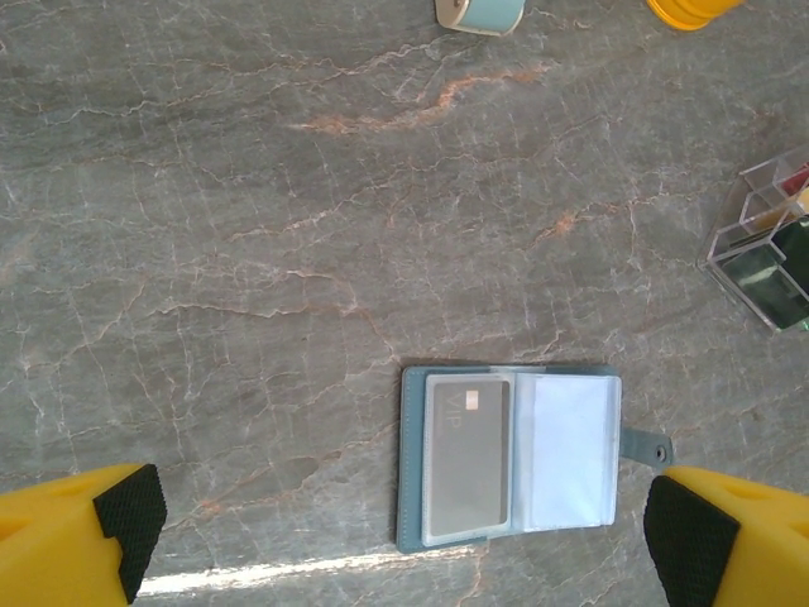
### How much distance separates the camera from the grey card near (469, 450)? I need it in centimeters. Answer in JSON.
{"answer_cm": 28.8}

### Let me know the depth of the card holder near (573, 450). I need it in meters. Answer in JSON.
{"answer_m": 0.314}

